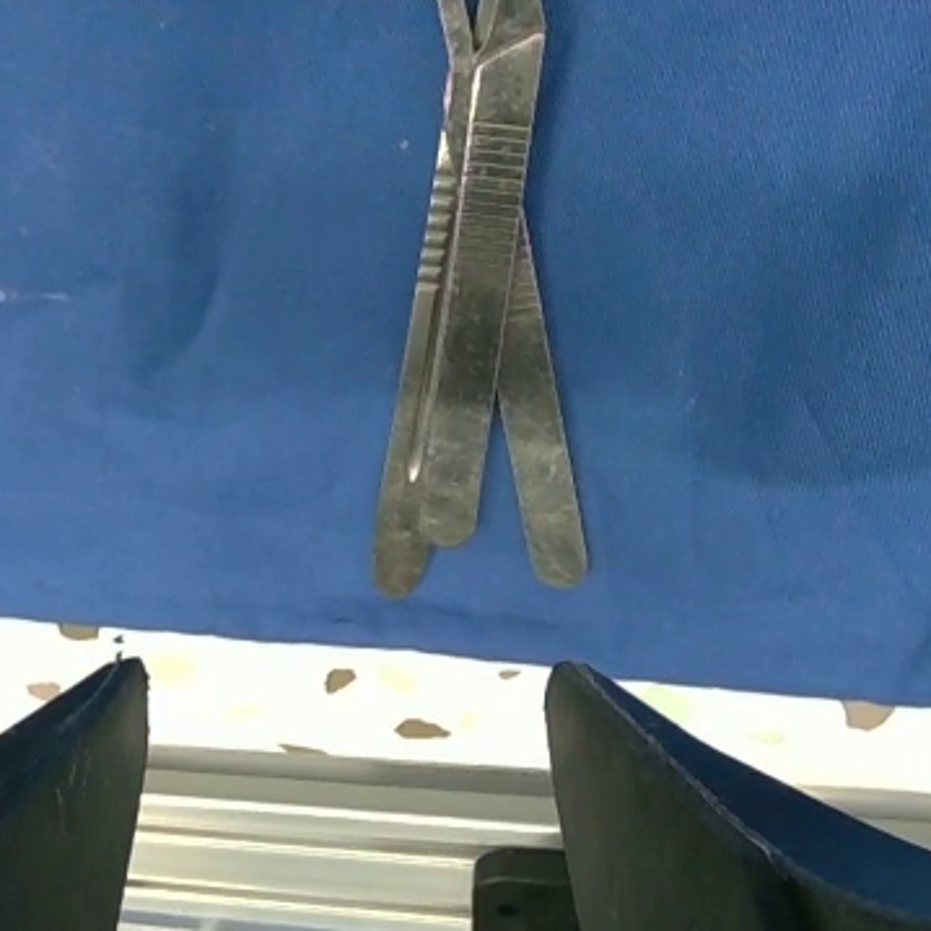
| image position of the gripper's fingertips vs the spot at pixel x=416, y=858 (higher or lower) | Higher. |
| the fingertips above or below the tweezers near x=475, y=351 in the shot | Below. |
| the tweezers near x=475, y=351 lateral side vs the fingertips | Right. |
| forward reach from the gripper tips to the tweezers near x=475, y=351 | 58 mm. |
